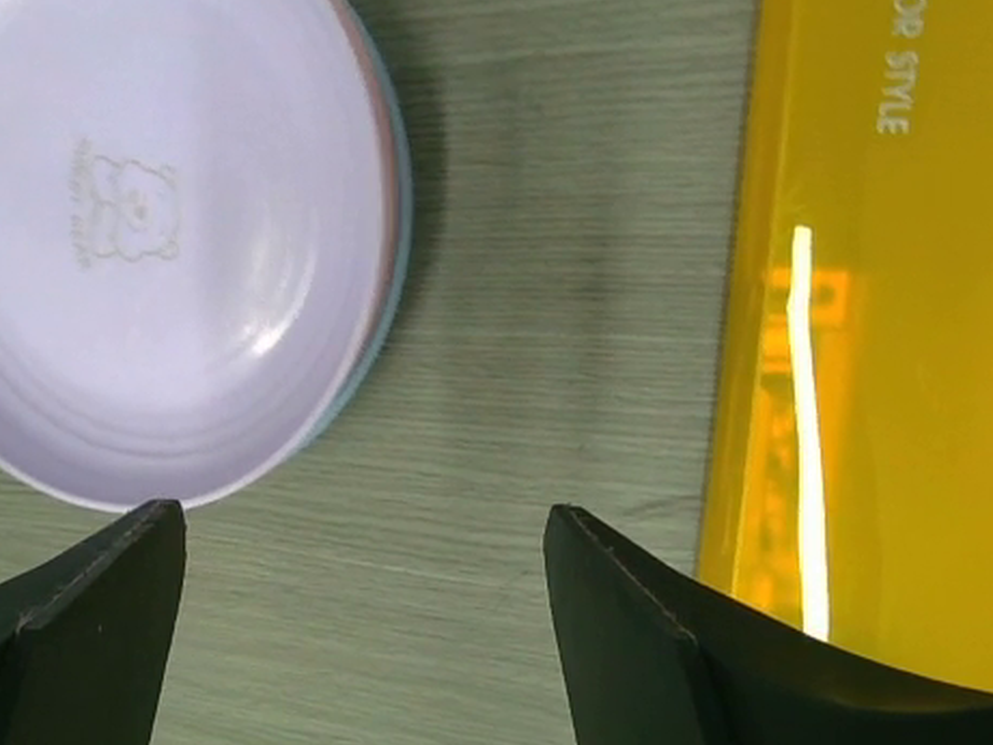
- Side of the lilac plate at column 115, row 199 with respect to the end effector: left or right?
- Left.
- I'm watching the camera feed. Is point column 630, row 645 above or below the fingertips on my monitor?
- Below.
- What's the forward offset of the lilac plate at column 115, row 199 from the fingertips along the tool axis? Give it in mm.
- About 156 mm.
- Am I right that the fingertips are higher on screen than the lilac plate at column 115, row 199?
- No.
